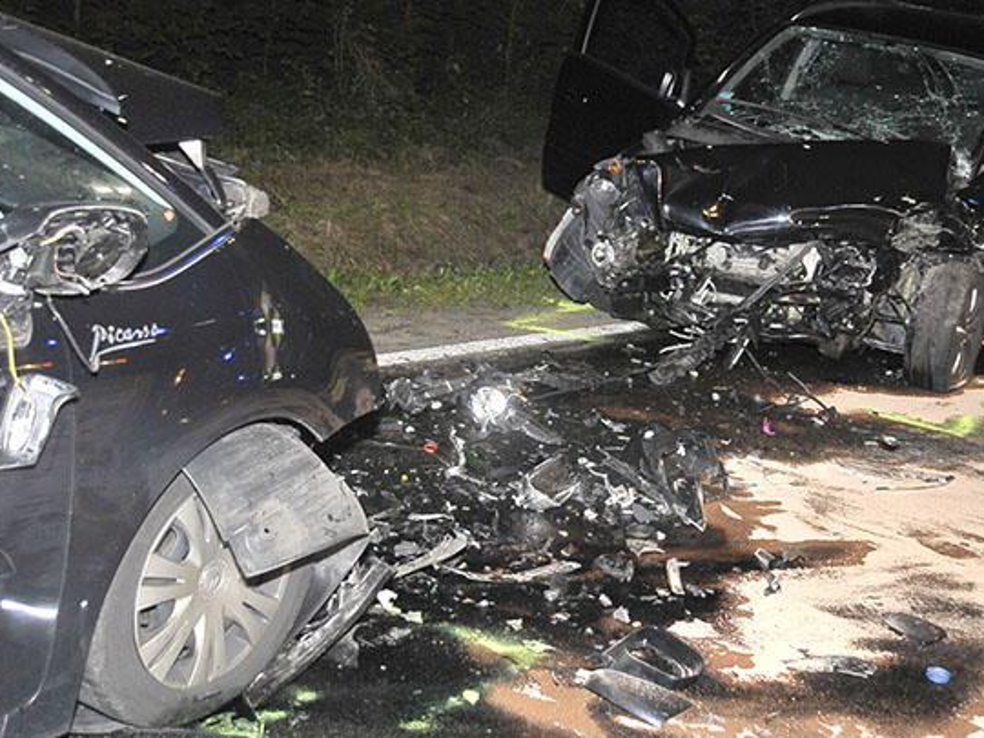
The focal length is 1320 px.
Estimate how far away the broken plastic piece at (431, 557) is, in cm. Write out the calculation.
Edge pixels: (394, 578), (469, 536)
Actual span ≈ 27.2 cm
Span in the image = √((469 − 394)² + (578 − 536)²) = 86 px
Distance from the camera = focal length × actual span ÷ span in the image = 1320 × 27.2 ÷ 86 = 417.5 cm
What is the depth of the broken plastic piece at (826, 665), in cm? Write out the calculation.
Edge pixels: (787, 661), (876, 670)
Actual span ≈ 27.0 cm
Span in the image = √((876 − 787)² + (670 − 661)²) = 89 px
Distance from the camera = focal length × actual span ÷ span in the image = 1320 × 27.0 ÷ 89 = 400.4 cm
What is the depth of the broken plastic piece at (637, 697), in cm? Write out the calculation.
Edge pixels: (583, 674), (680, 714)
Actual span ≈ 29.0 cm
Span in the image = √((680 − 583)² + (714 − 674)²) = 105 px
Distance from the camera = focal length × actual span ÷ span in the image = 1320 × 29.0 ÷ 105 = 364.6 cm
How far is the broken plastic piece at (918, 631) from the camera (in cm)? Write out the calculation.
Edge pixels: (882, 617), (945, 639)
Actual span ≈ 21.7 cm
Span in the image = √((945 − 882)² + (639 − 617)²) = 67 px
Distance from the camera = focal length × actual span ÷ span in the image = 1320 × 21.7 ÷ 67 = 427.5 cm
